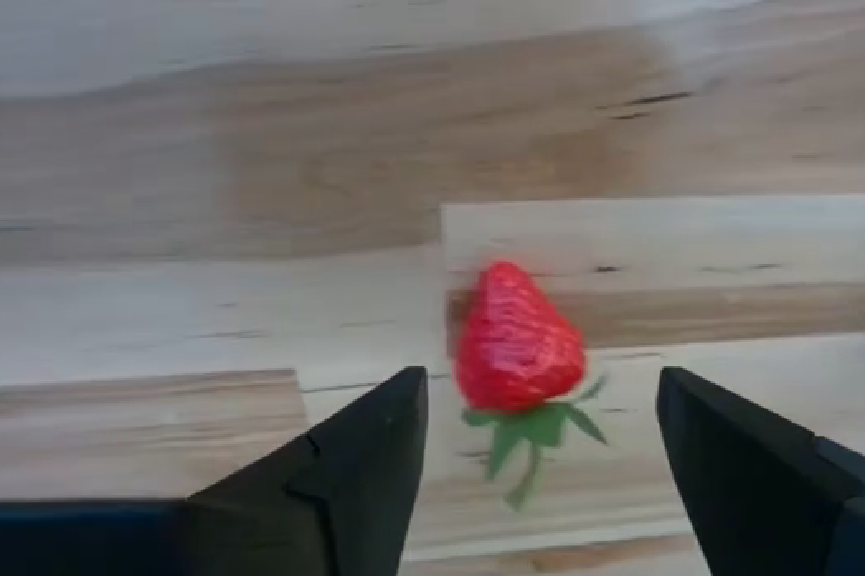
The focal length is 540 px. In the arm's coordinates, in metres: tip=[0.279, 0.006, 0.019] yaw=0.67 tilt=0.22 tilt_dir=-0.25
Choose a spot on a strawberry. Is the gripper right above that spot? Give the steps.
Strawberry: at (522, 352)
Going straight down, the gripper lands at: (548, 372)
Offset right in the picture ≈ -0.005 m
Offset up in the picture ≈ 0.004 m
Picture right, in the arm's axes = (cos(yaw), sin(yaw)) = (cos(0.67), sin(0.67)) = (0.784, 0.621)
Picture up, in the arm's axes = (-sin(yaw), cos(yaw)) = (-0.621, 0.784)
Move = offset right × picture right + offset up × picture up = -0.005 × (0.784, 0.621) + 0.004 × (-0.621, 0.784) = (-0.006, 0.000) m
Target = tip + move = (0.279, 0.006) + (-0.006, 0.000) = (0.273, 0.006) m
Distance to move = √((-0.006)² + 0.000²) = 0.006 m
Lined up (within 0.02 m)? 0.006 < 0.02, so yes
